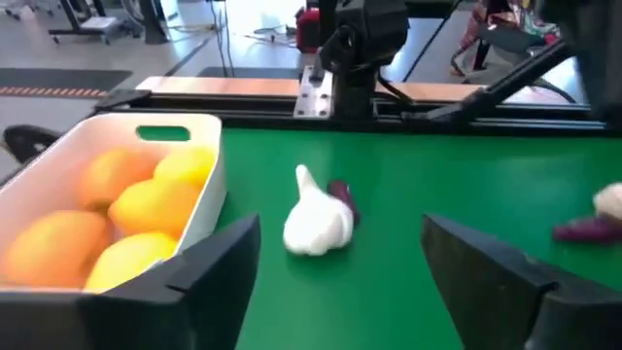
In terms of depth, which comes first from the camera: pixel (67,87) or the bigger garlic bulb near (316,226)?
=> bigger garlic bulb near (316,226)
Depth of pixel (67,103) from the viewer? In m, please.
=> 2.54
At what distance from the camera does pixel (129,173) appear? In m, please.
=> 0.30
